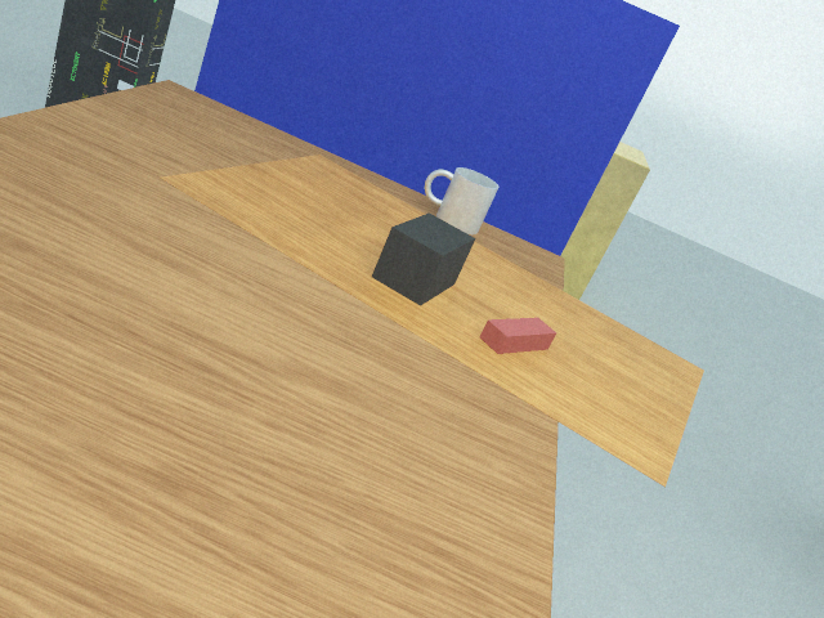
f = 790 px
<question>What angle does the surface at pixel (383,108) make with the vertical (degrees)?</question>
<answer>Approximately 0°.</answer>
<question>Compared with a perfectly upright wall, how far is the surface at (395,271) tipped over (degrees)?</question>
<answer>Approximately 0°.</answer>
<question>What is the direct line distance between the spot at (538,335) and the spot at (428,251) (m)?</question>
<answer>Approximately 0.165 m.</answer>
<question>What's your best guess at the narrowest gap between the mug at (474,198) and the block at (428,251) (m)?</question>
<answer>Approximately 0.196 m.</answer>
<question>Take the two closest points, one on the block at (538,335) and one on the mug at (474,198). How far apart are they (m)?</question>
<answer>Approximately 0.292 m.</answer>
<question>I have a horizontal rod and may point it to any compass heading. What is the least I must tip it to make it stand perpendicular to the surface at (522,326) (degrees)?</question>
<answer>Approximately 90°.</answer>
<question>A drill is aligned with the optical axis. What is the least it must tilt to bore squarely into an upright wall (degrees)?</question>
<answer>Approximately 24°.</answer>
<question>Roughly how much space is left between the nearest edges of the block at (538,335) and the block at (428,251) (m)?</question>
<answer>Approximately 0.078 m.</answer>
